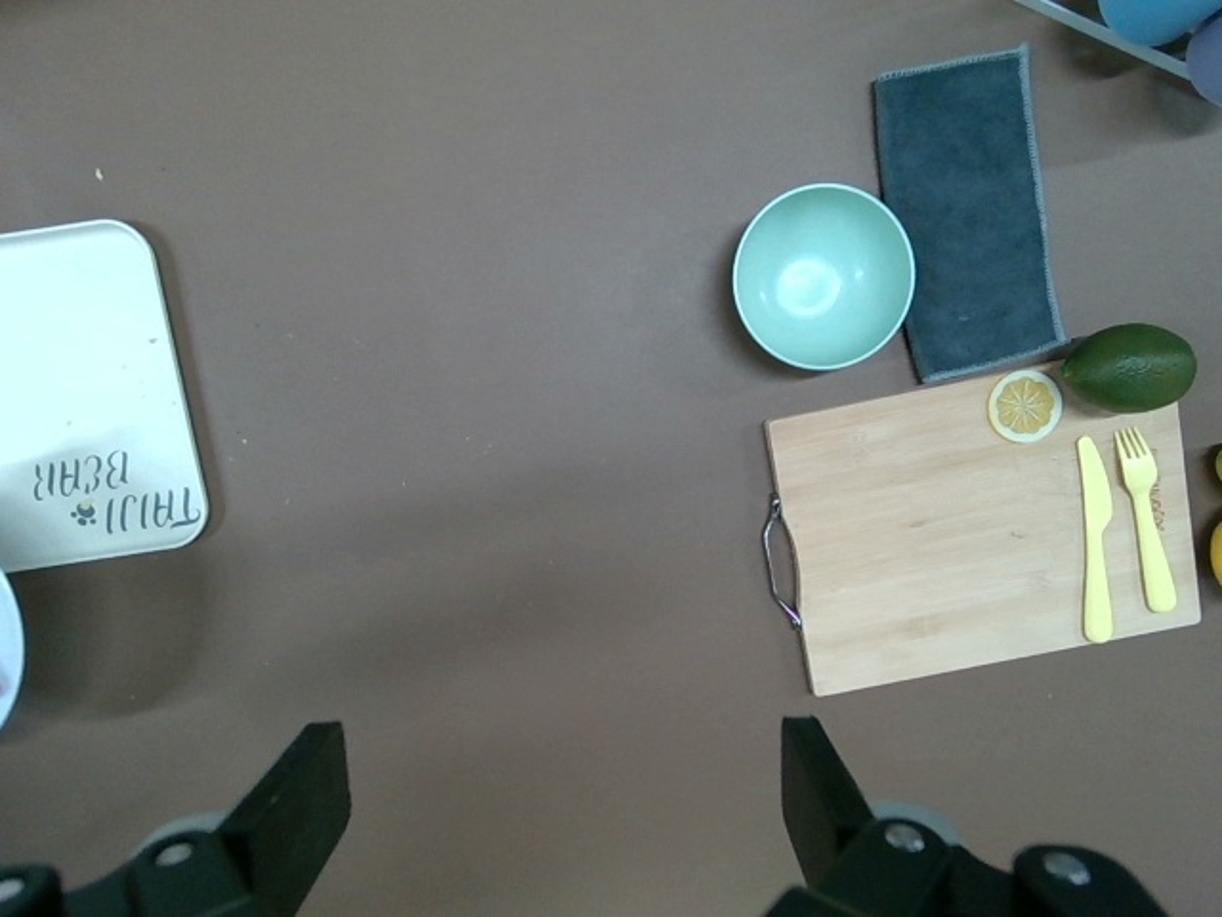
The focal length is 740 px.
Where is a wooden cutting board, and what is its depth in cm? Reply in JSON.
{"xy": [974, 537], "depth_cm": 60.0}
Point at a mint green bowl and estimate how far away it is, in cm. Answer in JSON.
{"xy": [821, 277], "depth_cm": 57.8}
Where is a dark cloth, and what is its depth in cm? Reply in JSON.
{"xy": [972, 213], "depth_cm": 57.8}
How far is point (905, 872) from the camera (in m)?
0.097
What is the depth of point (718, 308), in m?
0.591
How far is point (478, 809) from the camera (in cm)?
63.8
